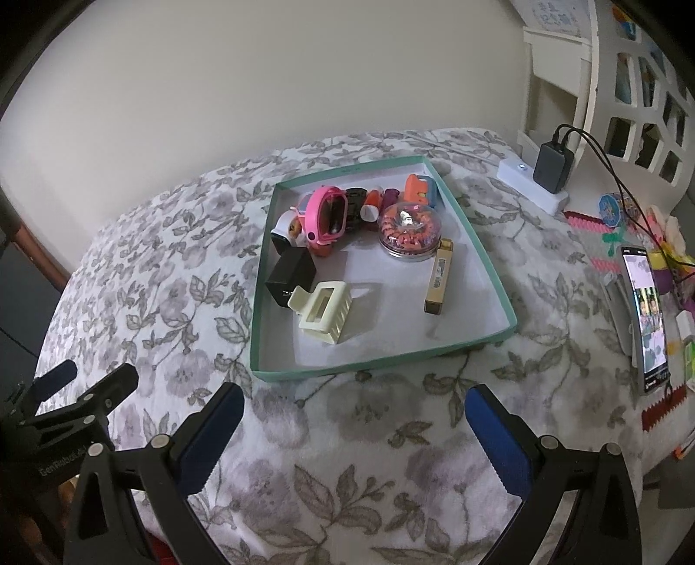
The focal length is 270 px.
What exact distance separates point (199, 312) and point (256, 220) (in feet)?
0.536

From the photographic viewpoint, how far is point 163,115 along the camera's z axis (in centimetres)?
40.4

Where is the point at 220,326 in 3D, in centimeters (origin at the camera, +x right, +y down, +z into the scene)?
(-15.0, 2.3, 28.0)

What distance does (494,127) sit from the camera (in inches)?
17.38

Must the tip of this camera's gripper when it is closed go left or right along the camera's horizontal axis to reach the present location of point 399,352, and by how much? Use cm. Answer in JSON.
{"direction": "right", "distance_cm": 4.0}

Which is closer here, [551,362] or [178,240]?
[551,362]

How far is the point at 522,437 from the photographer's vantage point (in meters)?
0.065

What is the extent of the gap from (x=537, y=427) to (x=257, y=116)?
0.692 m

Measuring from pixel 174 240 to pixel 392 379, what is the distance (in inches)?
17.51

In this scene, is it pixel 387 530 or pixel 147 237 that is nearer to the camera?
pixel 387 530

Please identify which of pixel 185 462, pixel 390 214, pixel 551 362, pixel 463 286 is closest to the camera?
pixel 185 462

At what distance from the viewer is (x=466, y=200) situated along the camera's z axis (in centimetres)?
32.1

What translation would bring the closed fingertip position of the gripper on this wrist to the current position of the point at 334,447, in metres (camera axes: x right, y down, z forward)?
(-0.015, 0.078, 0.067)

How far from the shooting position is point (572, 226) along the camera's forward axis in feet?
0.897

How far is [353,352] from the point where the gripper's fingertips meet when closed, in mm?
107

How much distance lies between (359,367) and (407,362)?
46mm

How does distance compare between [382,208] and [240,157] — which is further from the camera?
[240,157]

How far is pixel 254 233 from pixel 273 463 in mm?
296

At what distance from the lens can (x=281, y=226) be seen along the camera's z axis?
267 millimetres

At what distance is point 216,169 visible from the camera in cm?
54.5

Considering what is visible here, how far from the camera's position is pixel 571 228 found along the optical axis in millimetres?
270

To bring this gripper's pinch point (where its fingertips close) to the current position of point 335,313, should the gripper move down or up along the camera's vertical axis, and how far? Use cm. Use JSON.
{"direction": "up", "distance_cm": 3.1}

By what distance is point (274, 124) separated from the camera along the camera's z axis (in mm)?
467

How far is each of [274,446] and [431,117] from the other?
0.621 metres

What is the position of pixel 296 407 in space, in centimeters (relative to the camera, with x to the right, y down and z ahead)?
(-4.9, 8.8, 21.9)

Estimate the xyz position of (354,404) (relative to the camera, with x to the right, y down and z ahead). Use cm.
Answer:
(0.2, 8.2, 21.3)

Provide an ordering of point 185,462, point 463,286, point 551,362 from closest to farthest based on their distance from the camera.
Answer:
point 185,462 → point 551,362 → point 463,286
